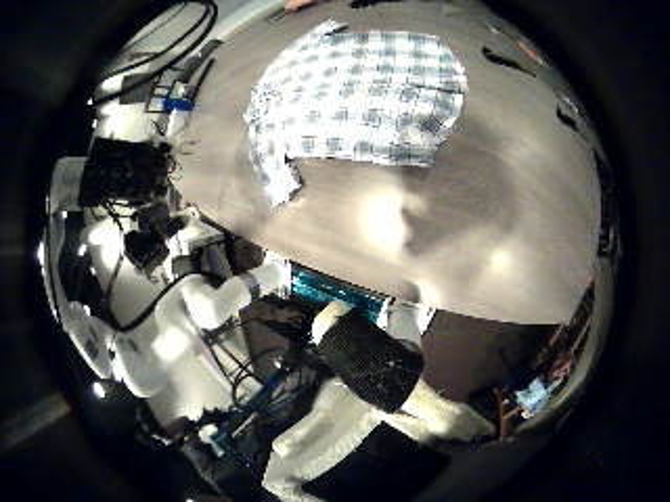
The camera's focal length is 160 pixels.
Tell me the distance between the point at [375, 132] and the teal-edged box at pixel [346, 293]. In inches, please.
16.5
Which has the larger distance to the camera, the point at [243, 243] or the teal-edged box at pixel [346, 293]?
point at [243, 243]
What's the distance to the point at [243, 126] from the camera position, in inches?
15.1
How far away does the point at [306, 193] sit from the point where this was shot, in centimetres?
34.7
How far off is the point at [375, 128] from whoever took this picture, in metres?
0.230
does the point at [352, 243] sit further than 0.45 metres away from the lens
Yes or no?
no
